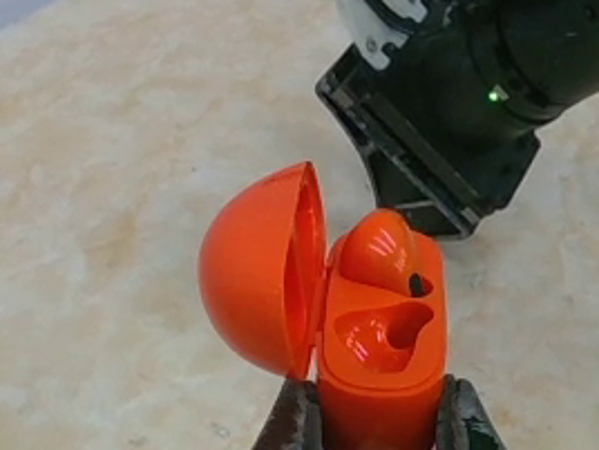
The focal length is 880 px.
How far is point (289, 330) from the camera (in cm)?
12.6
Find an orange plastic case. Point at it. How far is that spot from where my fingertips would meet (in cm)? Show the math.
Where the fingertips would meet: pixel (388, 403), depth ≈ 14.9 cm
Orange plastic case: pixel (358, 310), depth ≈ 13.9 cm
Forward = object depth − fingertip depth = 13.9 − 14.9 = -1.0 cm
Right of the fingertips ≈ -0.5 cm
Down from the fingertips ≈ -1.6 cm
Distance = √(forward² + right² + down²) = √((-1.0)² + (-0.5)² + (-1.6)²) = 2.0 cm
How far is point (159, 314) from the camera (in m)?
0.456
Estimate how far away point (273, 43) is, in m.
0.633
